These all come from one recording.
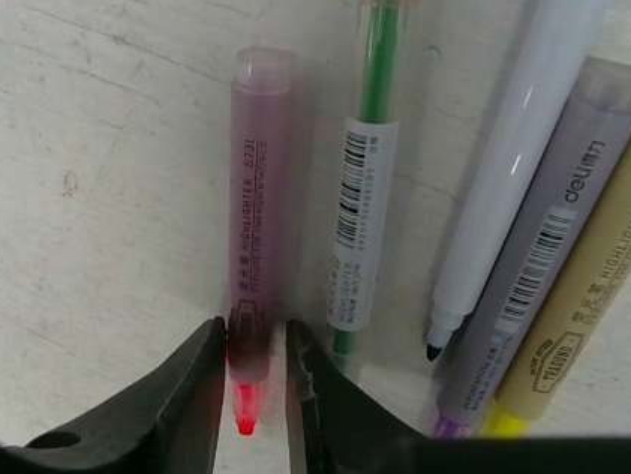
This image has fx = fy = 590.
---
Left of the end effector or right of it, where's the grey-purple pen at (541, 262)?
Right.
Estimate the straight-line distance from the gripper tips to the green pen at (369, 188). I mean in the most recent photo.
Approx. 5.4 cm.
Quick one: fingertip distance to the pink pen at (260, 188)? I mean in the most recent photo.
Approx. 4.3 cm.
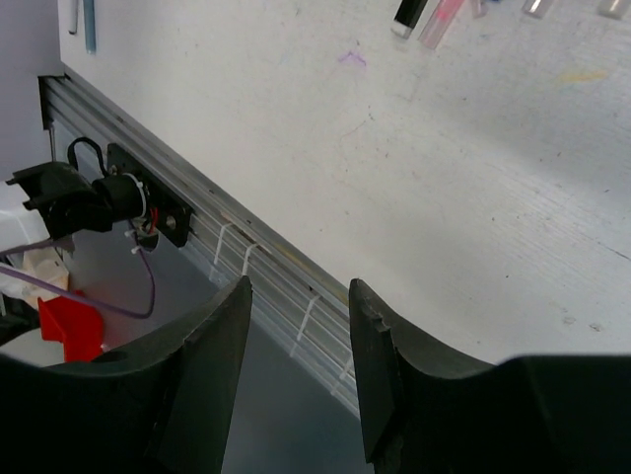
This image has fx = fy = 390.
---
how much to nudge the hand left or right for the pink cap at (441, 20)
Right: 9.0 cm.
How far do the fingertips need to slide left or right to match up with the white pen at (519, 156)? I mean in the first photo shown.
Right: 4.9 cm.
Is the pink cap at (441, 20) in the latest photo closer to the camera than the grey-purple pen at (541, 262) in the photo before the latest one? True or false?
False.
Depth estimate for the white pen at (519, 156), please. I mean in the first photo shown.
Approx. 10.4 cm.
